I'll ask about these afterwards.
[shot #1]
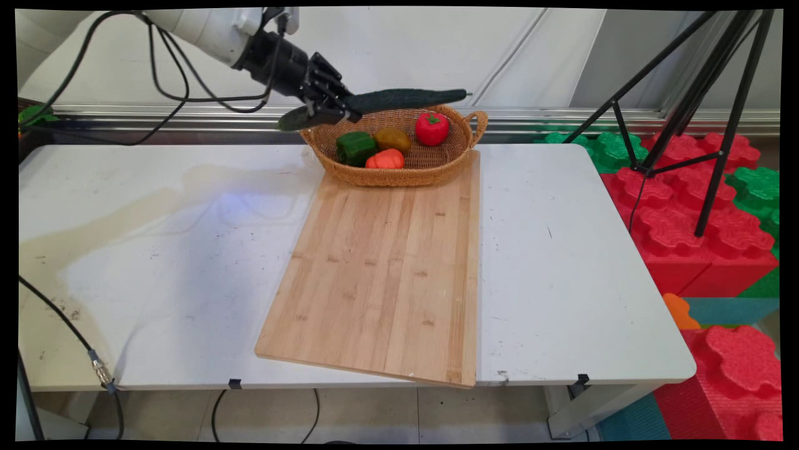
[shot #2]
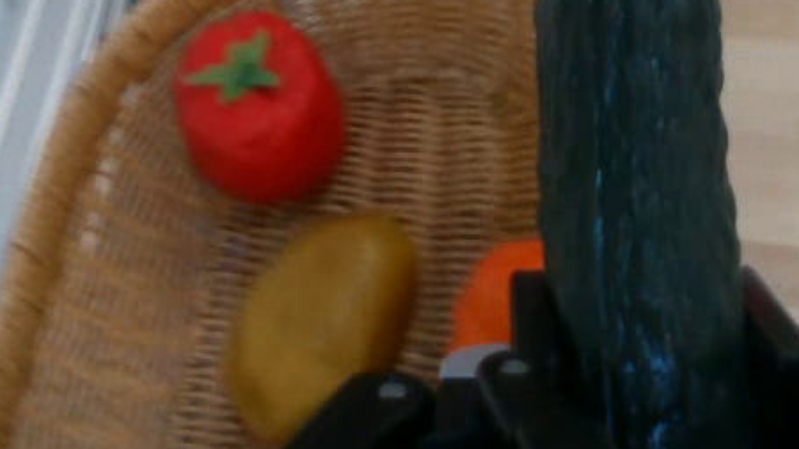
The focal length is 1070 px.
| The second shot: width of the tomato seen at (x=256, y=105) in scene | 0.062 meters. |
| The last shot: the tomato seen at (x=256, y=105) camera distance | 0.418 meters. |
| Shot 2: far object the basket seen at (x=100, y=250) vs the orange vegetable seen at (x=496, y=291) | The basket. |
